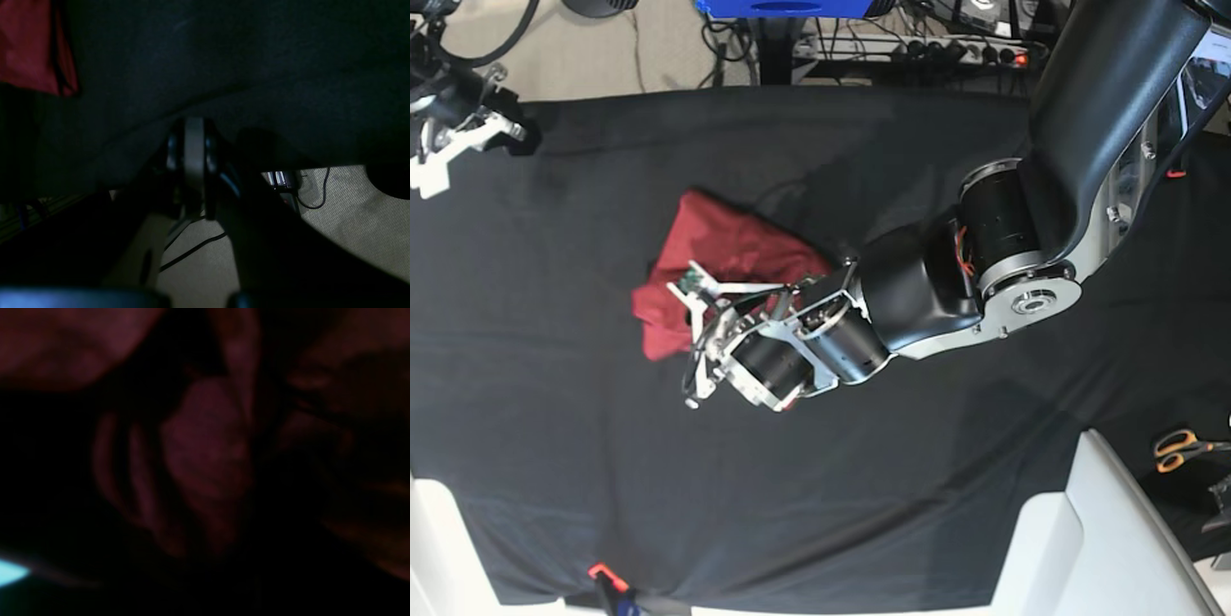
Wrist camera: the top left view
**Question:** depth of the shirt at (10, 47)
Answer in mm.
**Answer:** ~239 millimeters

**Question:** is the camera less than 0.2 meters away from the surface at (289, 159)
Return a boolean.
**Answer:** True

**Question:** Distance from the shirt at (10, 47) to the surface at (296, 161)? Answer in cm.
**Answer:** ~30.2 centimeters

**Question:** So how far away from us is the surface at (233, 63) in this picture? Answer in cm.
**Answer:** ~14.3 centimeters

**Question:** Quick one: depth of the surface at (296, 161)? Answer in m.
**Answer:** ~0.143 meters

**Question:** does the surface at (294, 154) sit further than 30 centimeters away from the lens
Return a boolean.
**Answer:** False

